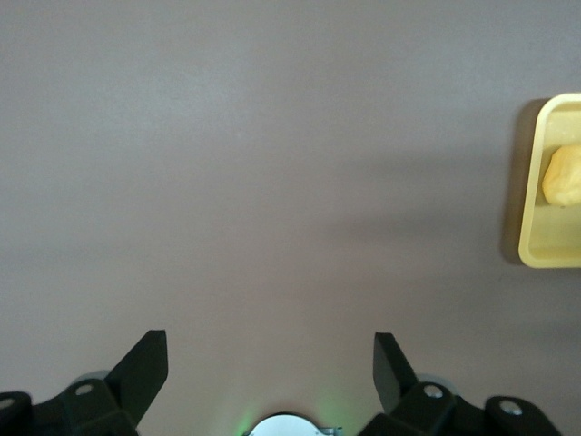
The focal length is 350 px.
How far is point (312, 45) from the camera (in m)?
0.506
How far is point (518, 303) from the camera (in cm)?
58.5
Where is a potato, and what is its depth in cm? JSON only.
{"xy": [561, 182], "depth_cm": 50.5}
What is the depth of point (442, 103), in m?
0.517
